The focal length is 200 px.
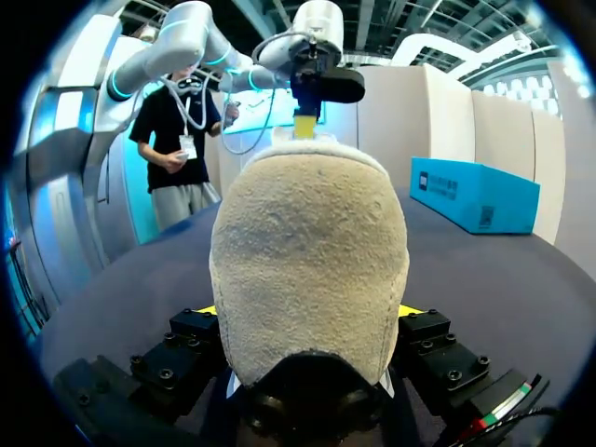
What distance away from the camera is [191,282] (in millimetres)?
183

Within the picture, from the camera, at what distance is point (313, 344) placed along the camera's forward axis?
51 millimetres

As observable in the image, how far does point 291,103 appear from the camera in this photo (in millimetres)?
1443

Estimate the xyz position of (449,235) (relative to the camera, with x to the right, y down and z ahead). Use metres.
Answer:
(0.256, 0.011, 0.298)

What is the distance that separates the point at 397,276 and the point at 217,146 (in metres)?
2.48

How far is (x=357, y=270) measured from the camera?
0.06 m

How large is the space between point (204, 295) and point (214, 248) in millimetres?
139

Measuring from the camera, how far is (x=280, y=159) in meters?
0.06

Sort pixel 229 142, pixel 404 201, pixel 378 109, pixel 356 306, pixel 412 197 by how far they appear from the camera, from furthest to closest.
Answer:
pixel 229 142, pixel 378 109, pixel 412 197, pixel 404 201, pixel 356 306

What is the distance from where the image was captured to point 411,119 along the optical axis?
1.37 m

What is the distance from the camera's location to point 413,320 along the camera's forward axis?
74 mm

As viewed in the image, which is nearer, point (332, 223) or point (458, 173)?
point (332, 223)

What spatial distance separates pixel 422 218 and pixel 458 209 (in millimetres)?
92

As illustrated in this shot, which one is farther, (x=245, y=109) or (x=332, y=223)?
(x=245, y=109)

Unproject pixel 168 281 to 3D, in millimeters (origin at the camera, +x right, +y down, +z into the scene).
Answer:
(-168, 62, 180)

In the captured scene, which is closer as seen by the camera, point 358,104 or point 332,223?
point 332,223

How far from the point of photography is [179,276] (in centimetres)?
19.3

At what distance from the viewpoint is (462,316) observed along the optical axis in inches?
4.89

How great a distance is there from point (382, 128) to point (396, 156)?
29.7 cm

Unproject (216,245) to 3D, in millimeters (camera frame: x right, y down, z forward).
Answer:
(-32, 6, 62)

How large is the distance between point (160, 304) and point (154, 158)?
0.74 metres

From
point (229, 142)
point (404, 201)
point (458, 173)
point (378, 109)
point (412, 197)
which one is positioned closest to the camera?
point (458, 173)

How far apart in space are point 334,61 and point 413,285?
31.6cm
